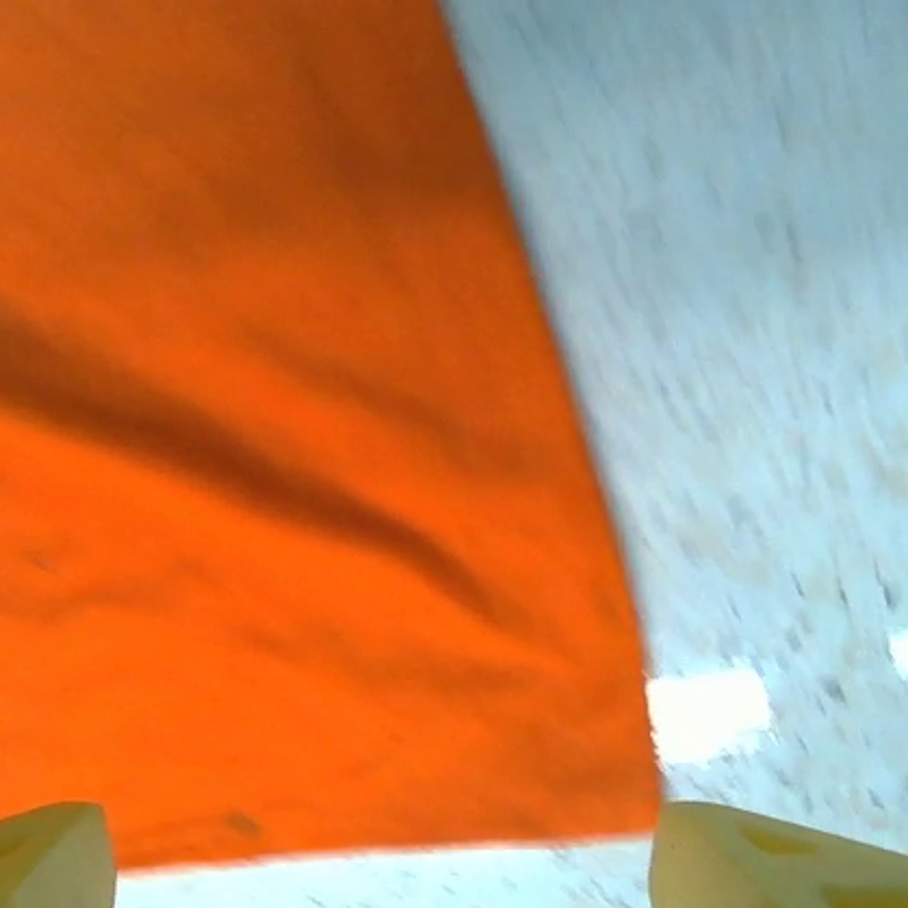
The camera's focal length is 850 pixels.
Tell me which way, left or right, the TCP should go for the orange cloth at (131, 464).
Left
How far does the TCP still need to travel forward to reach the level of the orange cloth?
4.8 inches
